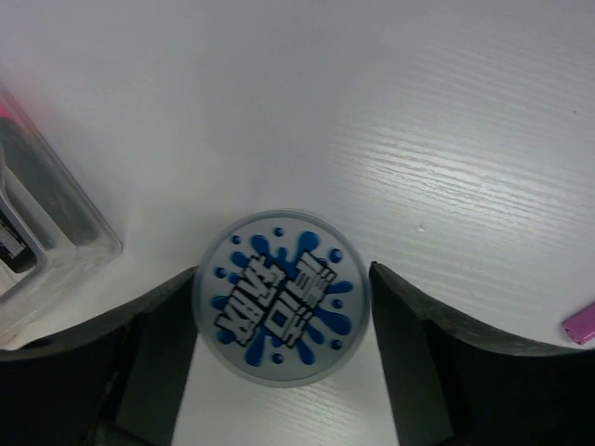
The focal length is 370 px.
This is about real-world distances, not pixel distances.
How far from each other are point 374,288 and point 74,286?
168 mm

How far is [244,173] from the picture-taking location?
0.199m

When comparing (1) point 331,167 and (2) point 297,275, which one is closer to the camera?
(2) point 297,275

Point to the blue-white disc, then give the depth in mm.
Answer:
[281,298], 130 mm

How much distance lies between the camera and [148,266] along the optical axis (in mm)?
203

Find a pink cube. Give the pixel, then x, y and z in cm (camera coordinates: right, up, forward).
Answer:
(581, 322), at (14.5, -5.0, 18.7)

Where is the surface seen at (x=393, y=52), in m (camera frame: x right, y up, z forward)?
(0.050, 0.092, 0.193)

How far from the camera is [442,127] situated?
193mm

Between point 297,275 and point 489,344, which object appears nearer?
point 489,344

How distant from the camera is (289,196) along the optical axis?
19.8 cm

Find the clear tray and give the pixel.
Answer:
(46, 231)

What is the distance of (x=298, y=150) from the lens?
0.645 feet

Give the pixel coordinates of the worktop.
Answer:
[390, 111]

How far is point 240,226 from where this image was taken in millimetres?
129

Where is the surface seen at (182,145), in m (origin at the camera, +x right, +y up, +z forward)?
(-0.064, 0.044, 0.200)

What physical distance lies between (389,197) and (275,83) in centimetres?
8.6

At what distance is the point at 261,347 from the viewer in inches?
5.13

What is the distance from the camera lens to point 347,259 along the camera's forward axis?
0.128 metres

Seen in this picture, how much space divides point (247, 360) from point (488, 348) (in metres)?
0.088

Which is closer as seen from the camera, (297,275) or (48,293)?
(297,275)

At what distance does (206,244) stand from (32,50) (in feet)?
0.480
